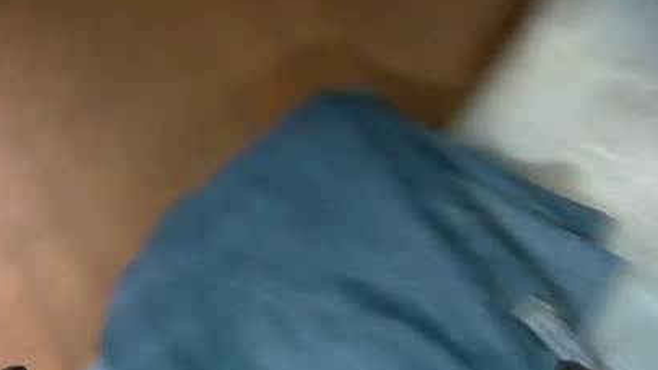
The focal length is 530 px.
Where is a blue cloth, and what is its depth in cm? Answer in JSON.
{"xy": [324, 369], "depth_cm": 25.0}
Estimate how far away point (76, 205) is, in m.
0.30
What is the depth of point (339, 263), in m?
0.26
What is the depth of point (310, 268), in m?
0.26
